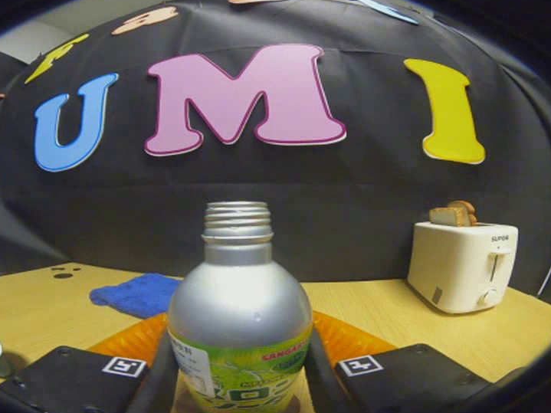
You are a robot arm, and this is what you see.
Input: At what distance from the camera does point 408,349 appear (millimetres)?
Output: Maybe 74 millimetres.
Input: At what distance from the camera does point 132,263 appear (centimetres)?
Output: The camera is 48.1 centimetres from point 132,263.
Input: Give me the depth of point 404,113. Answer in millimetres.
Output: Point 404,113 sits about 387 millimetres away.
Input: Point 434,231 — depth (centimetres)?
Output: About 34.4 centimetres.
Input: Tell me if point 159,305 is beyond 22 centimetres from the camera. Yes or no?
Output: yes
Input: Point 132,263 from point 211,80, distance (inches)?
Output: It's about 19.1 inches.
